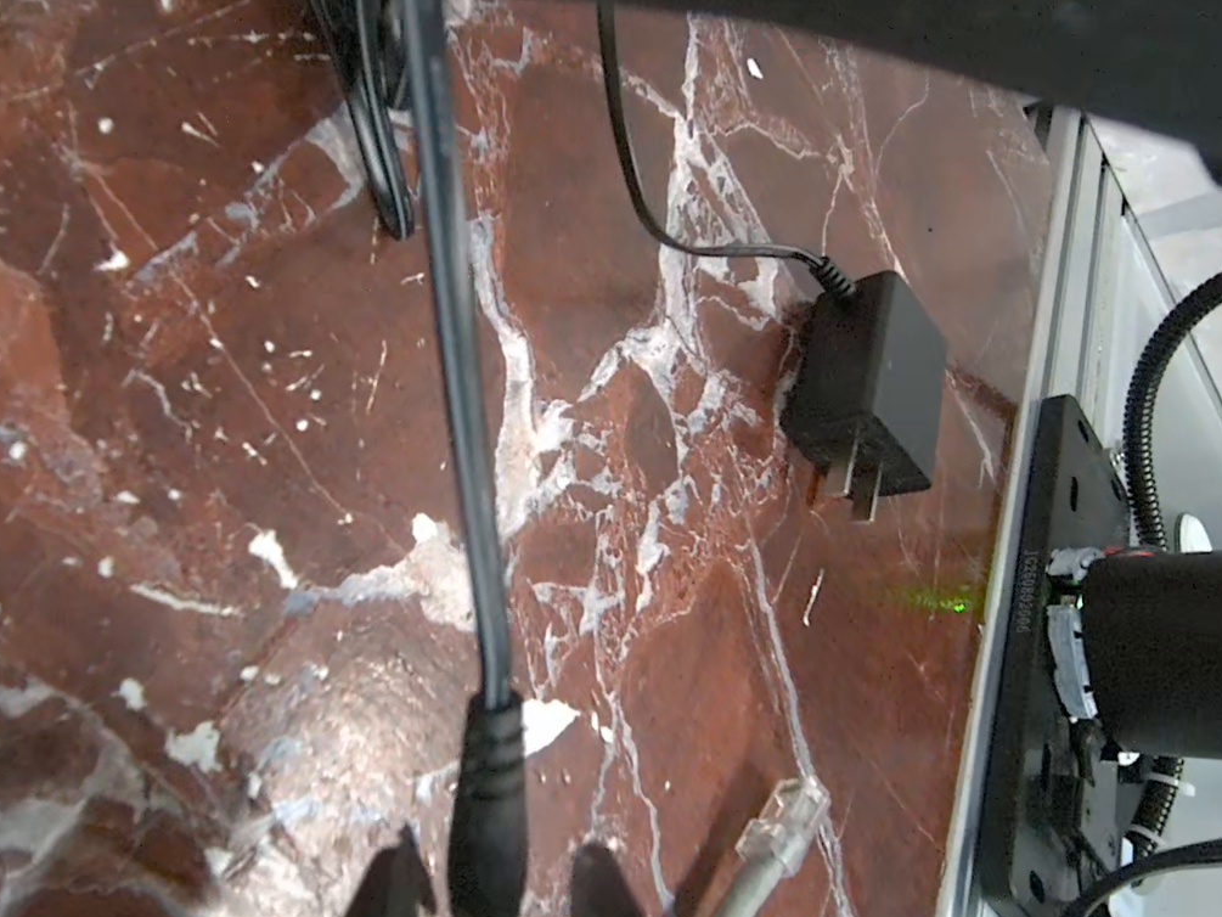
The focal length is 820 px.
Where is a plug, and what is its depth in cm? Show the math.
Location: (866, 394)
Edge pixels: (849, 499), (881, 273)
Size in pixels = √((881 − 849)² + (499 − 273)²) = 228 px
True size ≈ 6.1 cm
Depth = focal length × true size / size in pixels = 820 × 6.1 / 228 = 21.9 cm
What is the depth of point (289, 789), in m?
0.13
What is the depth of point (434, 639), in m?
0.15
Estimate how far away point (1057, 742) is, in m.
0.27
